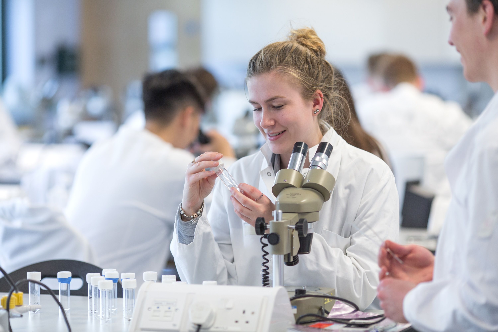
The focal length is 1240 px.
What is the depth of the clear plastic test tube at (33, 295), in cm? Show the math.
Opposite edges: (33, 271), (33, 313)
Real size ≈ 8.7 cm
Size in the image = 313 - 271 = 42 px
Depth = focal length · real size / size in the image = 1240 · 8.7 / 42 = 256.9 cm
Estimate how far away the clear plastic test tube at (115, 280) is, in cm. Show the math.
Opposite edges: (112, 270), (112, 313)
Real size ≈ 8.7 cm
Size in the image = 313 - 270 = 43 px
Depth = focal length · real size / size in the image = 1240 · 8.7 / 43 = 250.9 cm
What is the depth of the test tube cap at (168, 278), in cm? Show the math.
Opposite edges: (161, 278), (176, 279)
Real size ≈ 2.9 cm
Size in the image = √((176 - 161)² + (279 - 278)²) = 15 px
Depth = focal length · real size / size in the image = 1240 · 2.9 / 15 = 239.7 cm
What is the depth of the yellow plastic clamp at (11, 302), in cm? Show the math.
Opposite edges: (12, 293), (12, 308)
Real size ≈ 3.0 cm
Size in the image = 308 - 293 = 15 px
Depth = focal length · real size / size in the image = 1240 · 3.0 / 15 = 248.0 cm
